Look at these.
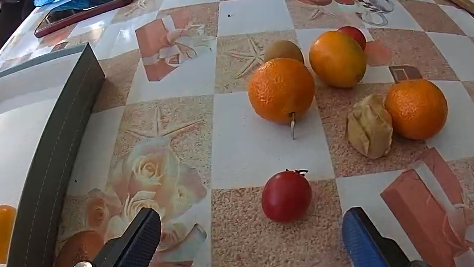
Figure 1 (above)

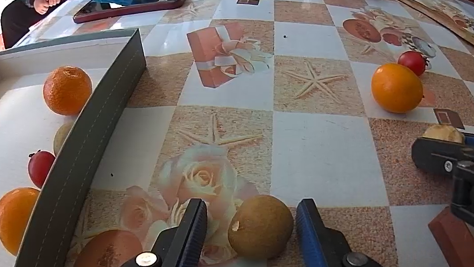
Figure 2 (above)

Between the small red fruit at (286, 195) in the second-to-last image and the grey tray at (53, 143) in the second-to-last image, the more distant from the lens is the grey tray.
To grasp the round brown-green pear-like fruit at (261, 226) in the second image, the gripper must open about 2.5 cm.
